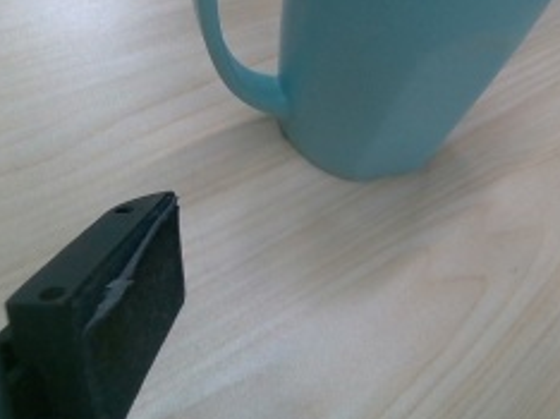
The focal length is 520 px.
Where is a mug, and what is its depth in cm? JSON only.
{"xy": [410, 17], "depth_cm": 13.9}
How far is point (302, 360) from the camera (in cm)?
16.1
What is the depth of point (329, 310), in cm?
17.2
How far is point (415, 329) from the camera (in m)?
0.175
